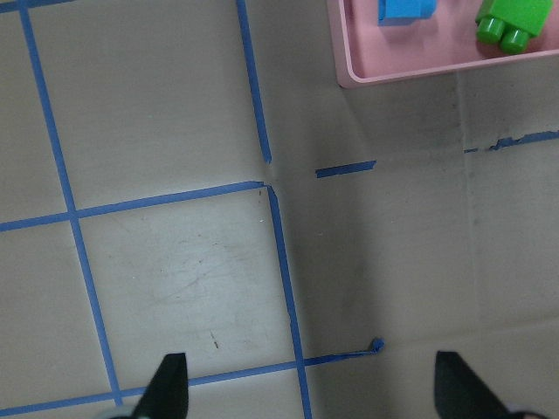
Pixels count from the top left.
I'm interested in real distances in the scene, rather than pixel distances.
From the point at column 369, row 326 to the point at column 441, row 154 it is 23.3 cm.
From the viewpoint of this photo, the point at column 345, row 208 is 49.7 cm away.
The point at column 369, row 326 appears at a camera distance of 52.2 cm.
In this image, the depth of the point at column 44, row 336 is roughly 51.0 cm.
The straight-line distance between the point at column 181, row 209 and the point at column 409, row 144 is 28.6 cm.
A string stretched from the point at column 345, row 208 to the point at column 44, row 336 would measure 41.0 cm.
